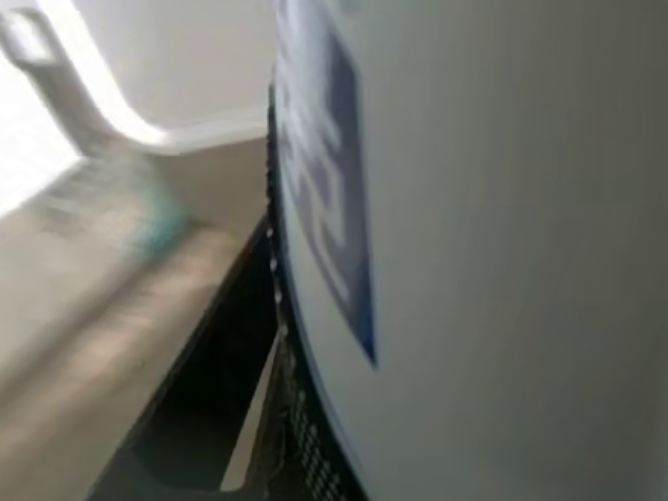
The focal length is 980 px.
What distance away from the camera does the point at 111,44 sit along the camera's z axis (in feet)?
1.22

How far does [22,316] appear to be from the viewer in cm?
89.2

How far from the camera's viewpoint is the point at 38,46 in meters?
0.39

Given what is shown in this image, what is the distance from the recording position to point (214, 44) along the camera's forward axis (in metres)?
0.35

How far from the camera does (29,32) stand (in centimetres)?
38.6
